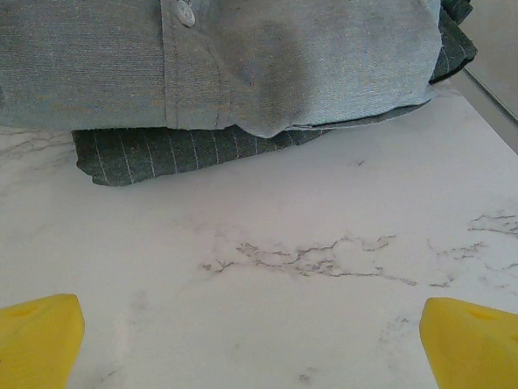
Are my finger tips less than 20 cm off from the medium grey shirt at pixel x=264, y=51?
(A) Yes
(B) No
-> A
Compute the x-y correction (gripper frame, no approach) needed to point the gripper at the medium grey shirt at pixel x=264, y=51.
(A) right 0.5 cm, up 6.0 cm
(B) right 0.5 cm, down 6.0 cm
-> A
